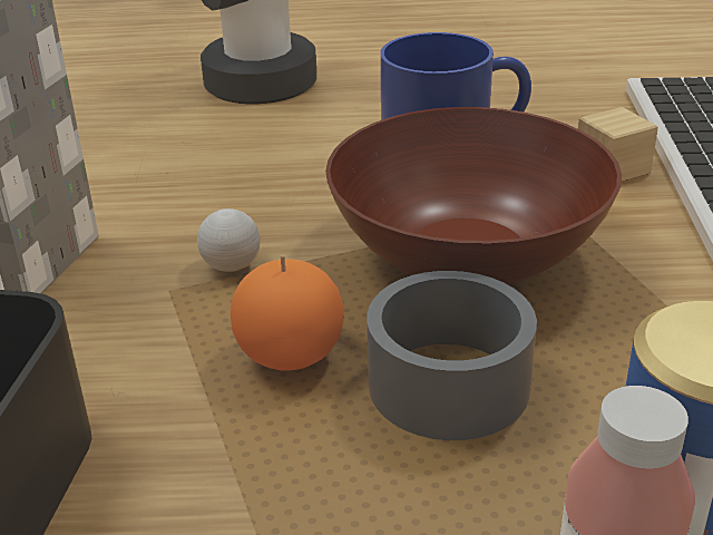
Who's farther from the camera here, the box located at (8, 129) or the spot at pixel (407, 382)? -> box located at (8, 129)
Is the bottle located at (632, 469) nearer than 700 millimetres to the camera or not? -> Yes.
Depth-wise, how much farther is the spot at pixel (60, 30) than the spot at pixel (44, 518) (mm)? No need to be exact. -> 620
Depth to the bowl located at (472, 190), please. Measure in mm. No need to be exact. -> 720
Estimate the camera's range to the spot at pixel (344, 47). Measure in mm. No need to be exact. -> 1018
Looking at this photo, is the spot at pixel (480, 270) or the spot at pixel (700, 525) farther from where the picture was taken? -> spot at pixel (480, 270)
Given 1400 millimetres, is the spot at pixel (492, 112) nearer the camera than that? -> Yes.
